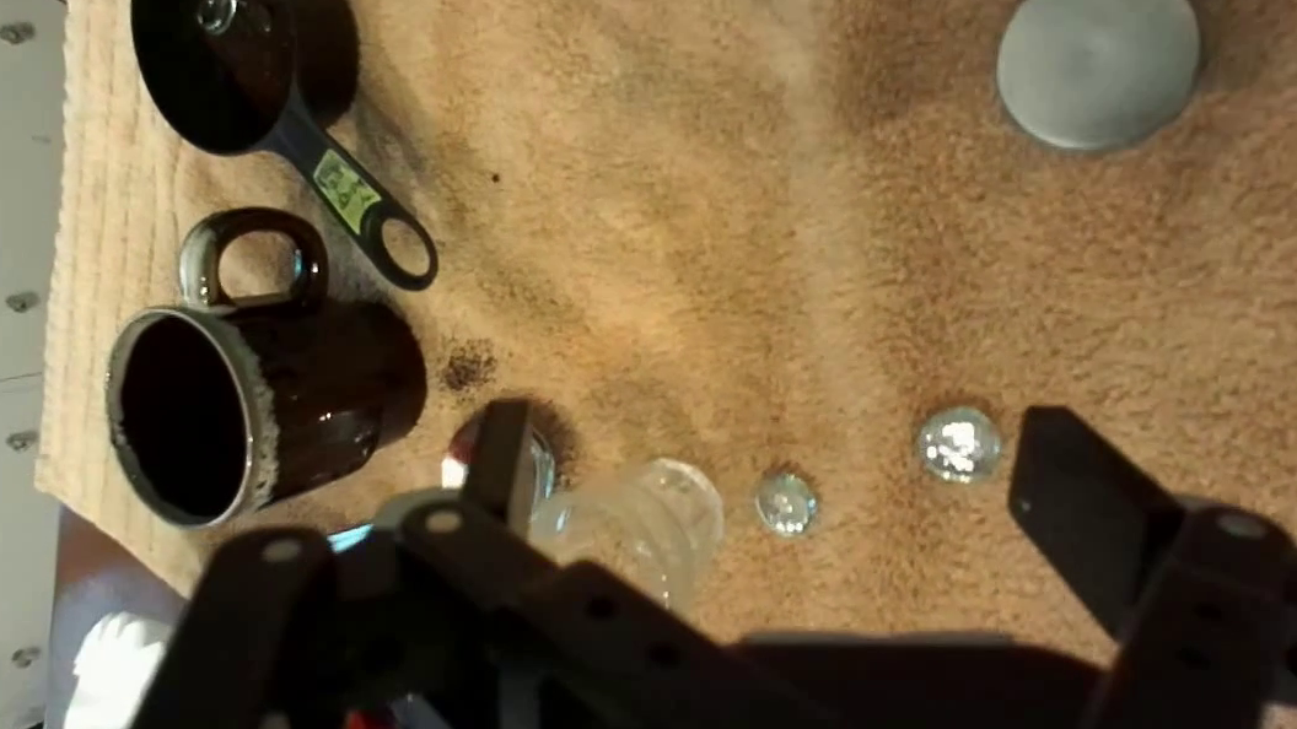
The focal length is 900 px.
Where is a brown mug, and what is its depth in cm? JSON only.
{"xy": [267, 387], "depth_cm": 28.3}
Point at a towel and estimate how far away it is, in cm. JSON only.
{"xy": [774, 254], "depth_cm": 26.9}
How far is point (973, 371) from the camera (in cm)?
24.5
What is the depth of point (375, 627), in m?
0.11
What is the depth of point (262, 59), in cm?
35.9
